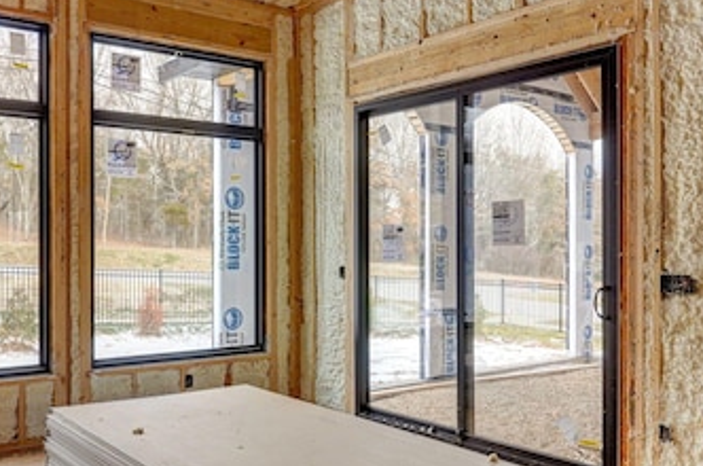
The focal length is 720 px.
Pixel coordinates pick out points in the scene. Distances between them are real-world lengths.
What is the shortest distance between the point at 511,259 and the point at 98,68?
322 cm

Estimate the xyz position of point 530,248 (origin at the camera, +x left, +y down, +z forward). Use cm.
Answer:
(-129, 12, 543)

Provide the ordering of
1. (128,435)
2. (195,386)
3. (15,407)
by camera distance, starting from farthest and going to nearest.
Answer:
1. (195,386)
2. (15,407)
3. (128,435)

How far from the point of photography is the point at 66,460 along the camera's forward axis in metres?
3.79

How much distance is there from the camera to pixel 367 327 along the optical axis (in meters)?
5.60

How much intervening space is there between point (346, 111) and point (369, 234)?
3.17ft

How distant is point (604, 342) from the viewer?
402cm

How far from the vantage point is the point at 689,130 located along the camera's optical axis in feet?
12.2

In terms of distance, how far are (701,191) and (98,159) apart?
3.72m

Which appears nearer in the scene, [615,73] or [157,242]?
[615,73]

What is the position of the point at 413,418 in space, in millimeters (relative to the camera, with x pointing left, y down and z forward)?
(-434, 1329, 5220)

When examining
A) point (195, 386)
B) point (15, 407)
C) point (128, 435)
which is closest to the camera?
point (128, 435)

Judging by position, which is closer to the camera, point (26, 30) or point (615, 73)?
point (615, 73)

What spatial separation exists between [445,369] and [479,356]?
0.43 m

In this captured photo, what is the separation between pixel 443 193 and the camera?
5313 millimetres

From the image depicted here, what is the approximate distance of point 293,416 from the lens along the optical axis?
4.03 metres

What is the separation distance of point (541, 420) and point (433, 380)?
81cm

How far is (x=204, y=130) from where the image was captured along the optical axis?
550cm

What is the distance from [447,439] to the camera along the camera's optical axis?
190 inches

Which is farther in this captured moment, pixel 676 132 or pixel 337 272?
pixel 337 272

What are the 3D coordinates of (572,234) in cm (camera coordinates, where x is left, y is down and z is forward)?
(-188, 2, 645)

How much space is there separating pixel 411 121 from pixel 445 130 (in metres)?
0.43

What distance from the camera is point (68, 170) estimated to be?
4.76 metres
